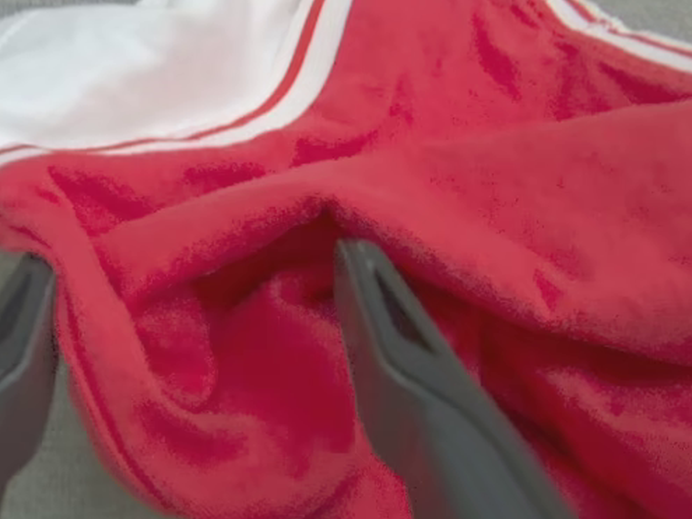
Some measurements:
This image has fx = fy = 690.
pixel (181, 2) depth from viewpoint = 16.3 centimeters
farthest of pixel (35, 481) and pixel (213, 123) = pixel (213, 123)
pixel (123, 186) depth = 12.4 centimeters
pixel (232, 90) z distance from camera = 16.9 centimeters
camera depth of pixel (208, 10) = 16.4 centimeters
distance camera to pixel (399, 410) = 8.3 centimeters
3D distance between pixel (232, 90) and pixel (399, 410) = 11.0 centimeters
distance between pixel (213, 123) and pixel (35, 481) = 9.0 centimeters
